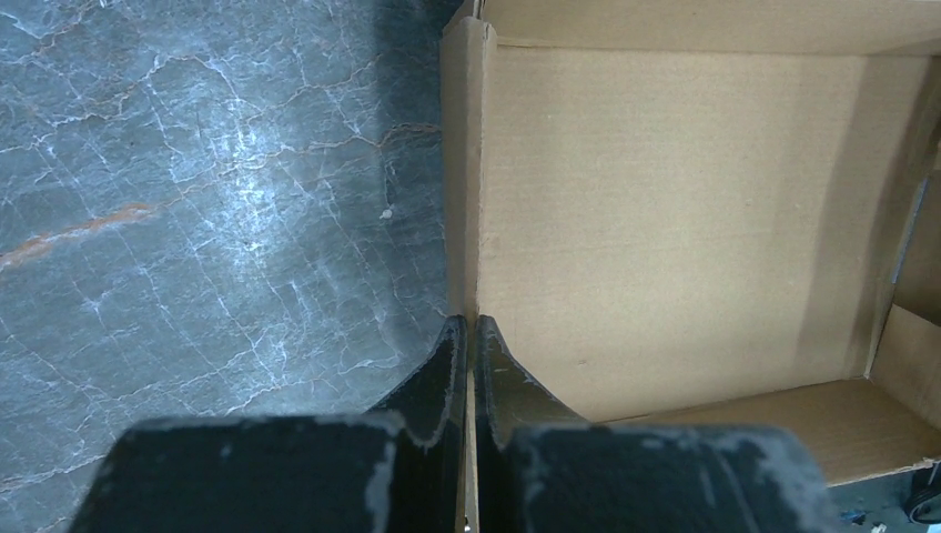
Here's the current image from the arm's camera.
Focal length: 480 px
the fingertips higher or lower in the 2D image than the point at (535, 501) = higher
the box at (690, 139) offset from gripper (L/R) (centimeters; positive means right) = +9
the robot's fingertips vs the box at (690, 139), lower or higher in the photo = lower
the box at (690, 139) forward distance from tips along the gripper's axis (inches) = 4
